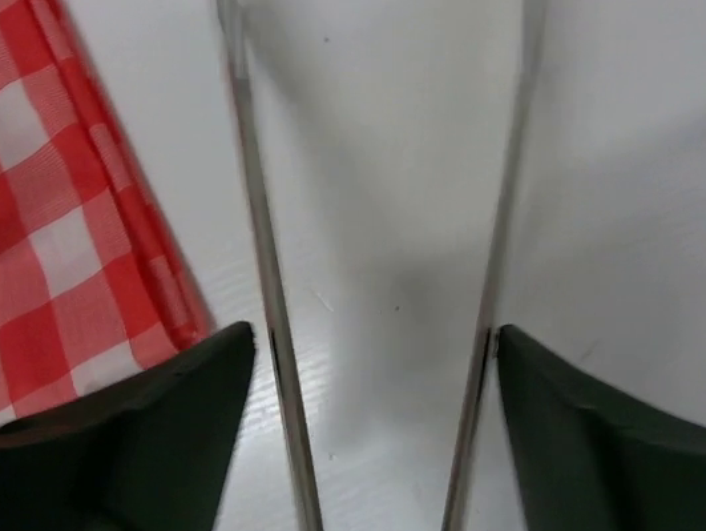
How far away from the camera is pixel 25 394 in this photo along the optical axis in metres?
0.219

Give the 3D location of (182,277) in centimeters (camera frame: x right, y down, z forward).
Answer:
(-7.1, 0.5, 22.4)

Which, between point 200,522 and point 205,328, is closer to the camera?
point 200,522

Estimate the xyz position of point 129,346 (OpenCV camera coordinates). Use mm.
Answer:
(-88, 32, 213)

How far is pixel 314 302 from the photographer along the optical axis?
0.718ft

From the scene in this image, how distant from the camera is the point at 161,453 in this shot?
0.096m

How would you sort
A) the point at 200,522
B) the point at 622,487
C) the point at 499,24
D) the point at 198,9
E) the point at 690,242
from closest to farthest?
1. the point at 622,487
2. the point at 200,522
3. the point at 690,242
4. the point at 499,24
5. the point at 198,9

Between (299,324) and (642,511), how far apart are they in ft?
0.554

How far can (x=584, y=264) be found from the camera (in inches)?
8.00

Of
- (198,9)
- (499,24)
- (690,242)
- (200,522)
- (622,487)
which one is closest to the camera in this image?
(622,487)

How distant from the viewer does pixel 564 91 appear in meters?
0.211

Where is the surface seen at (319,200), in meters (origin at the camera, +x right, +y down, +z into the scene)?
(-0.014, -0.027, 0.223)

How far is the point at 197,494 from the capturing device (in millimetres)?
112

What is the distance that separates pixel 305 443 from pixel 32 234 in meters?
0.148

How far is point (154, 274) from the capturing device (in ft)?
0.727

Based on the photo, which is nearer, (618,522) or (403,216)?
(618,522)

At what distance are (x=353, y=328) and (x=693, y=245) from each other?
0.141 m

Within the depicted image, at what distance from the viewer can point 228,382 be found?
0.429ft

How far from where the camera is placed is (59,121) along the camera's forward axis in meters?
0.238

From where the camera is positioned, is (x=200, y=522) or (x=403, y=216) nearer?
(x=200, y=522)

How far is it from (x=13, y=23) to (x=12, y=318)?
0.133 m

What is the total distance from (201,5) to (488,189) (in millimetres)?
153

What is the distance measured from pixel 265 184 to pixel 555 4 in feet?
0.476
